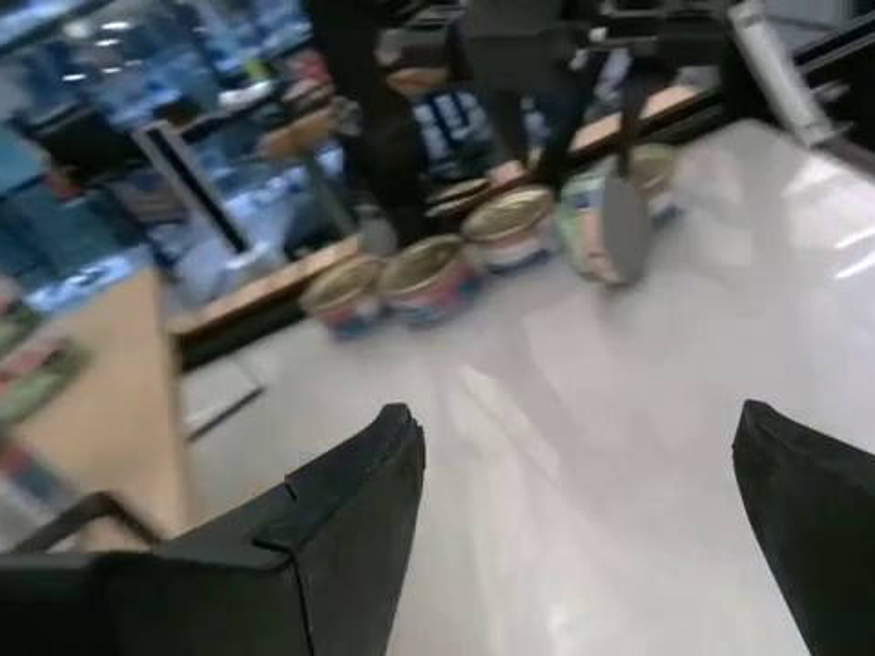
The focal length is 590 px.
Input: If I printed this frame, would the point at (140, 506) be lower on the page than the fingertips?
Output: Yes.
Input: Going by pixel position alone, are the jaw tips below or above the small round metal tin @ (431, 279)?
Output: In the image, the jaw tips are below the small round metal tin @ (431, 279).
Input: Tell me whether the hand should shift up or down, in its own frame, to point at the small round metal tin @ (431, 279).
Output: In the gripper's frame, pointing straight at the small round metal tin @ (431, 279) requires the gripper to move down.
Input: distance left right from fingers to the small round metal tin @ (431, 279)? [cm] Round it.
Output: Roughly 9 cm left for the small round metal tin @ (431, 279).
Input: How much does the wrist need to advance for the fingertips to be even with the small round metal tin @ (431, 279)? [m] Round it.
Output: Around 0.38 m to go.
